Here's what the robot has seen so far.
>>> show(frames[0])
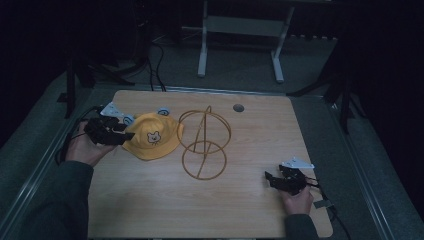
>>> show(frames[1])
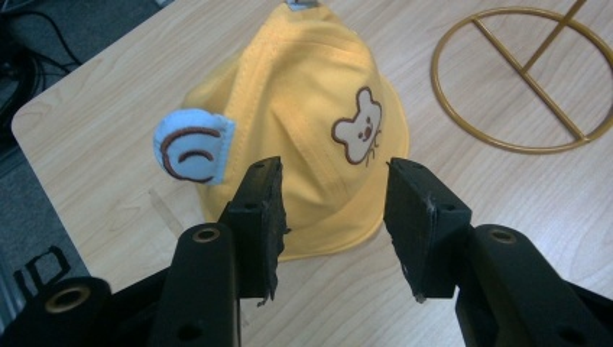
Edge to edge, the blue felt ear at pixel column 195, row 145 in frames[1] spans 37 millimetres.
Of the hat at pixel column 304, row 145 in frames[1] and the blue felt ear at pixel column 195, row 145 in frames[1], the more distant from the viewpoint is the hat.
